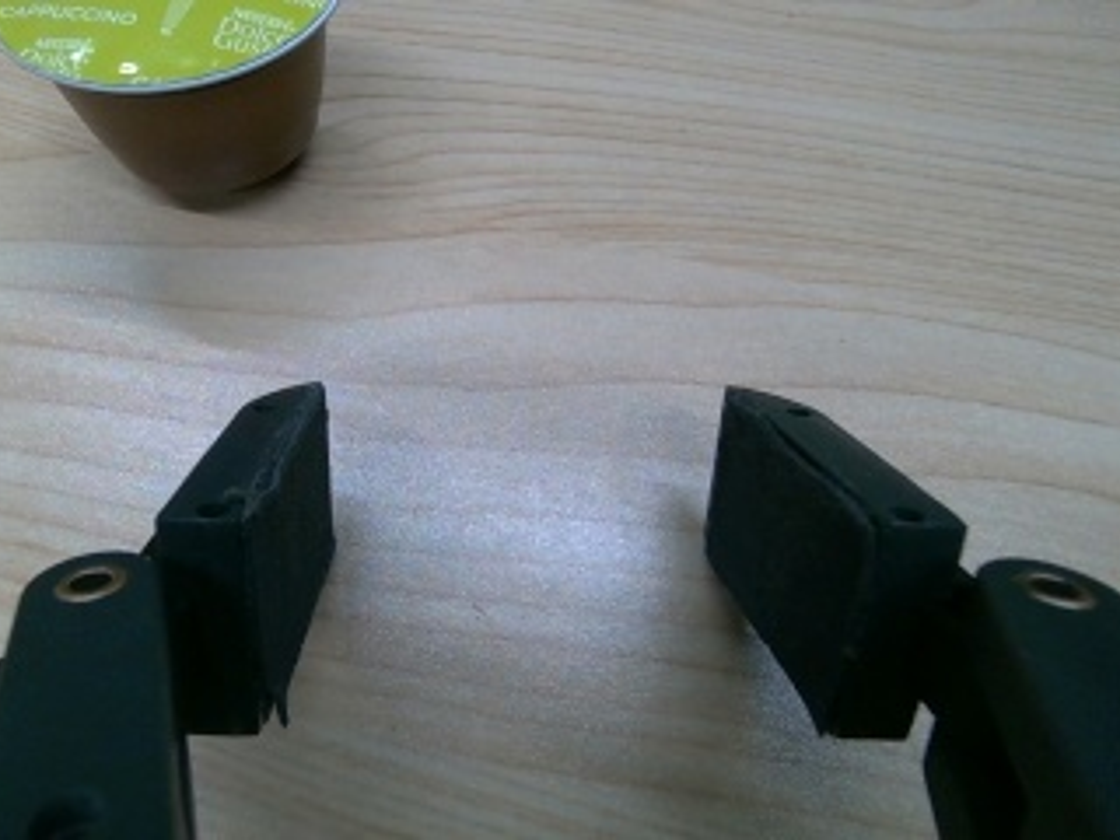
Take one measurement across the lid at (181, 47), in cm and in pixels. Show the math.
Physical span ≈ 4.0 cm
Endpoints: (5, 47), (292, 47)
Span in the image = 292 - 5 = 287 px
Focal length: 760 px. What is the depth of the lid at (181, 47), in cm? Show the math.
Depth = focal length · physical span / span in the image = 760 · 4.0 / 287 = 10.6 cm
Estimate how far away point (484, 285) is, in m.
0.130
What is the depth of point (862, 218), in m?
0.139
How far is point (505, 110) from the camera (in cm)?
15.2
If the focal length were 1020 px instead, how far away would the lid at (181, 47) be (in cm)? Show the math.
Depth = focal length · physical span / span in the image = 1020 · 4.0 / 287 = 14.2 cm
